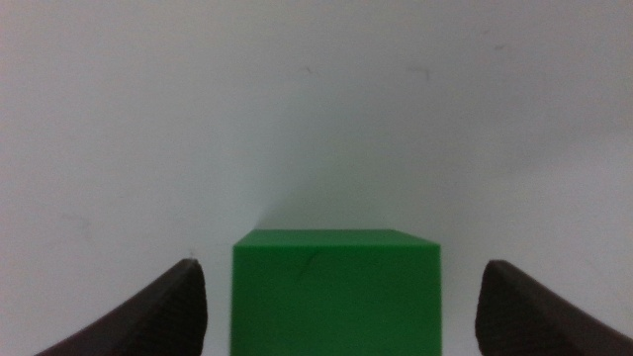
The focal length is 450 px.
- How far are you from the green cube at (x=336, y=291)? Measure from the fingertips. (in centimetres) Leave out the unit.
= 1.0
